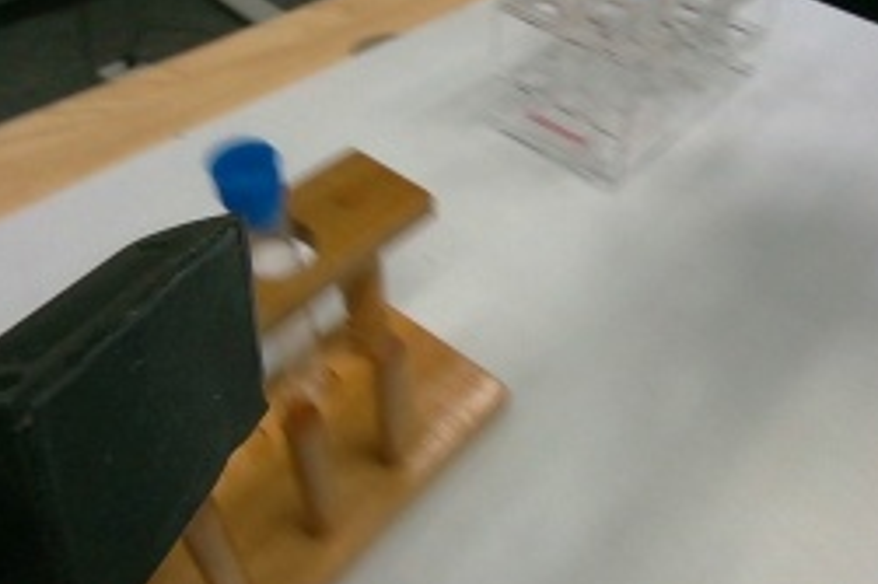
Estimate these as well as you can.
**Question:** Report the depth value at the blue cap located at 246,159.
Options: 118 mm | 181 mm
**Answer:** 181 mm

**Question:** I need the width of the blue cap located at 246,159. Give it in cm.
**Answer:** 1.4 cm

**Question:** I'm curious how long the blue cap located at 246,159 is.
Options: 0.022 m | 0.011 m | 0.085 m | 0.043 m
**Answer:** 0.022 m

